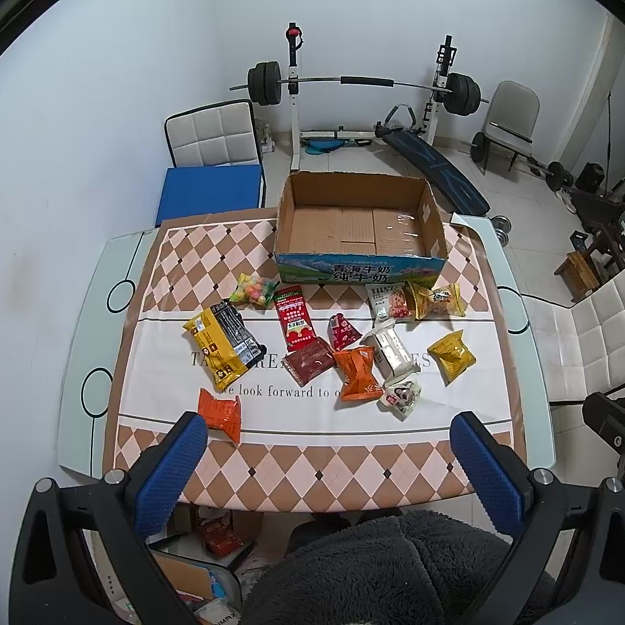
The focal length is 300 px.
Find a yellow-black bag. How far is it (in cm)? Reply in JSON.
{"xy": [222, 343], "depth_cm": 53.1}
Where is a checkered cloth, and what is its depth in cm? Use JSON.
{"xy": [306, 461], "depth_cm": 47.7}
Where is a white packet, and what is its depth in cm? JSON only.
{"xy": [390, 348], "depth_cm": 53.5}
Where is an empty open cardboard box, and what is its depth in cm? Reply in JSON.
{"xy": [359, 226], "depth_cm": 69.1}
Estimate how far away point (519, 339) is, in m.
0.575
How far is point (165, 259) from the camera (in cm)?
66.6
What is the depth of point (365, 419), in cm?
50.8
